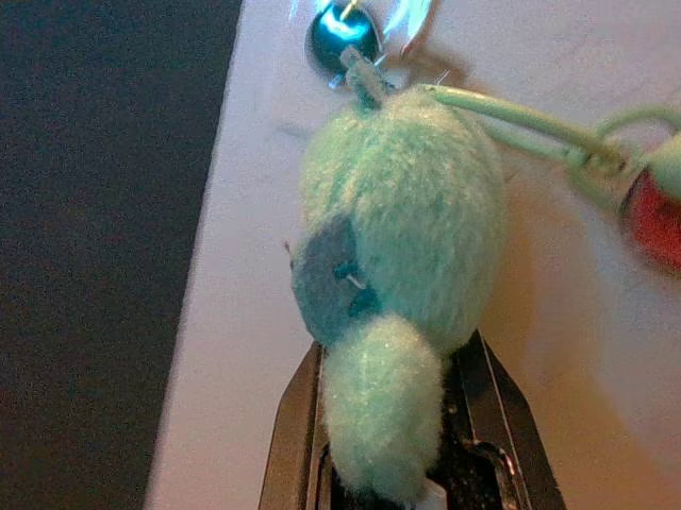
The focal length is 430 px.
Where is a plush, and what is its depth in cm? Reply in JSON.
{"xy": [400, 266], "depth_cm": 6.9}
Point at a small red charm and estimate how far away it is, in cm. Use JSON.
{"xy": [654, 213], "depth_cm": 7.9}
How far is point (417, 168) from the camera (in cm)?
7.0
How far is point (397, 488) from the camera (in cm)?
6.1
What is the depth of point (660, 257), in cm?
8.4
